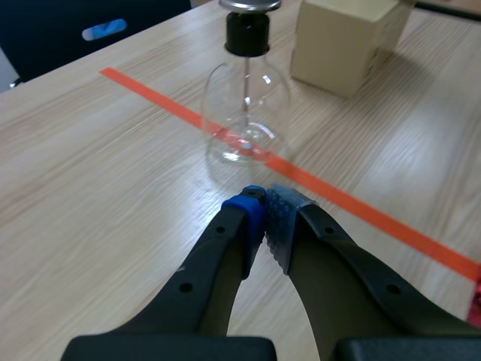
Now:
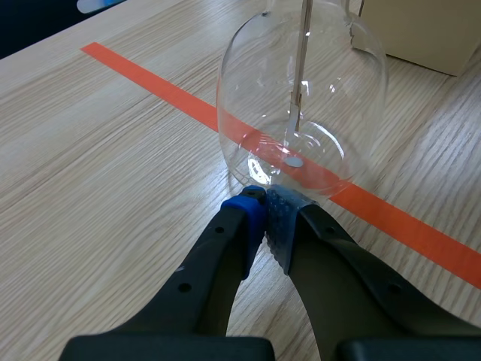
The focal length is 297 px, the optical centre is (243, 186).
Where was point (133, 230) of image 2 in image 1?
[150, 182]
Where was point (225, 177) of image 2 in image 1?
[205, 154]
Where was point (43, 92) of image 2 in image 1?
[77, 101]
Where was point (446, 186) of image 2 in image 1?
[332, 159]
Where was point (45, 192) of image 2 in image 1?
[89, 162]
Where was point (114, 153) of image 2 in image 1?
[133, 140]
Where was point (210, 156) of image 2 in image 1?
[195, 142]
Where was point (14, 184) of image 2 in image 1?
[67, 158]
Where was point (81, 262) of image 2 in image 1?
[119, 198]
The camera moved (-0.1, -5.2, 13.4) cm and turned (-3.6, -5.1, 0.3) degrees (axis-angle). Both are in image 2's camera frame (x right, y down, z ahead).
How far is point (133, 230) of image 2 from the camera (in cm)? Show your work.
In image 1: (150, 182)
Lens distortion: small
Corrected for the turn = (150, 182) rotated by (3.6, 5.1, -0.3) degrees = (178, 164)
Parallax in y = 164 − 230 = -66 px
Pixels from centre = 164 − 186 = -22 px
Depth = (focal length × move down − pixels from centre × move ahead) / parallax = (297 × (-5.2) − (-22) × 13.4) / (-66) = (-1544.4 − (-294.8)) / (-66) = -1249.6 / (-66) = 18.9 cm
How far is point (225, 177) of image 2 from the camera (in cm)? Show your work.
In image 1: (205, 154)
Lens distortion: small
Corrected for the turn = (205, 154) rotated by (3.6, 5.1, -0.3) degrees = (231, 135)
Parallax in y = 135 − 177 = -42 px
Pixels from centre = 135 − 186 = -51 px
Depth = (focal length × move down − pixels from centre × move ahead) / parallax = (297 × (-5.2) − (-51) × 13.4) / (-42) = (-1544.4 − (-683.4)) / (-42) = -861 / (-42) = 20.5 cm
